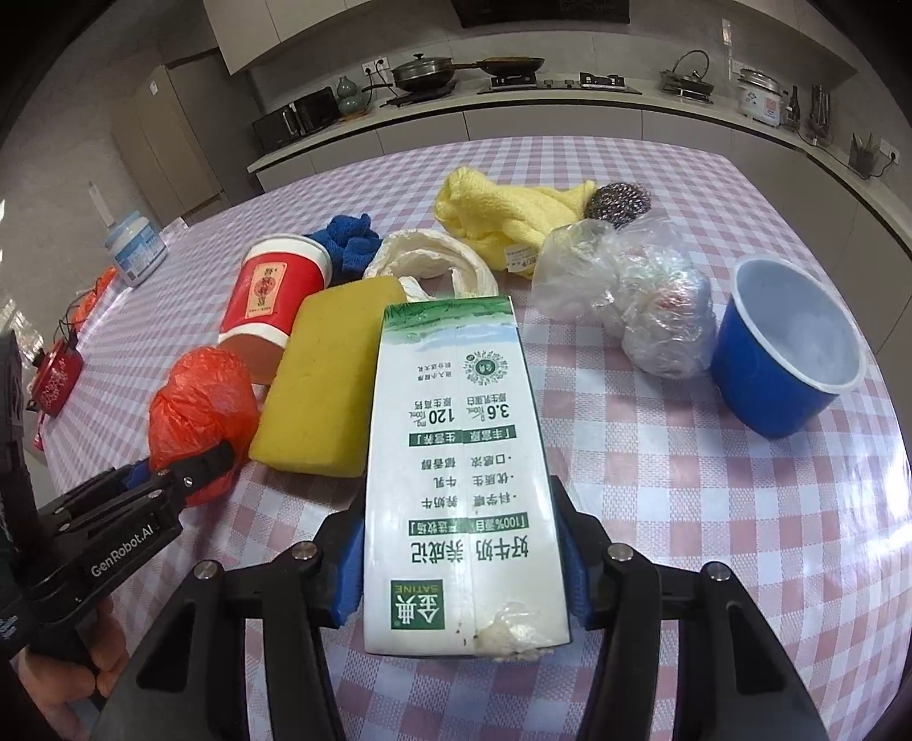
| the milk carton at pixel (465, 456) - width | 5.0 cm |
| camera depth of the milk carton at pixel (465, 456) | 9.6 cm |
